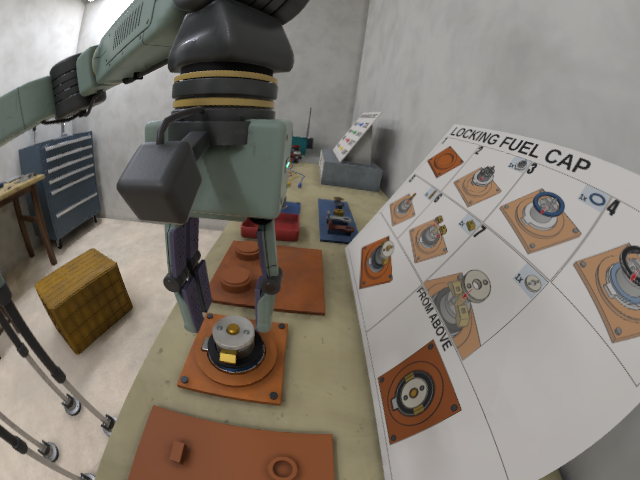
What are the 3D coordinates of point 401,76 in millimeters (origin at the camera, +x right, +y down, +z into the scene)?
(297, -596, 756)

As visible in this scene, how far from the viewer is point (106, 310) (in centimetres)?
99.0

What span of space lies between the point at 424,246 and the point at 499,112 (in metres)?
0.277

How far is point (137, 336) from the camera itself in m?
1.029

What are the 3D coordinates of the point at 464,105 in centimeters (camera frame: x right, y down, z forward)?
(29.1, -27.1, 40.2)

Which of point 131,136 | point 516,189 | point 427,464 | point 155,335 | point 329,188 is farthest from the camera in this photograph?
point 131,136

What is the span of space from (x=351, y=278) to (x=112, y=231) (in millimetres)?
2550

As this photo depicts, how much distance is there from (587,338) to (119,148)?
2.815 m

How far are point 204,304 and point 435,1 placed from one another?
892 mm

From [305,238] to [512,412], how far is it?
0.434 m

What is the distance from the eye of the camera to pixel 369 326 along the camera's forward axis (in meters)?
0.278

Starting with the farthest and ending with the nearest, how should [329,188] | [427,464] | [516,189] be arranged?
1. [329,188]
2. [516,189]
3. [427,464]

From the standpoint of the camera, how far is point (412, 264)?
27.7 centimetres

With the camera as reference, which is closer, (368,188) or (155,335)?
(368,188)

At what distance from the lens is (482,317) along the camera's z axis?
6.39 inches

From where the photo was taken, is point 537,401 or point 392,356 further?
point 392,356

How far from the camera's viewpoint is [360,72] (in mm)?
1571

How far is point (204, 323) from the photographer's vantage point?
25.8cm

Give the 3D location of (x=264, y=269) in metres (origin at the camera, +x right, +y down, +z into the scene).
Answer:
(-0.039, 0.021, 0.172)

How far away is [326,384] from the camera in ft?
0.725

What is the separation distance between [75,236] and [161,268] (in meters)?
1.300

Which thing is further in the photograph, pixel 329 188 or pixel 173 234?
pixel 329 188

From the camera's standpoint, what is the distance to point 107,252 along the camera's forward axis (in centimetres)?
158.5
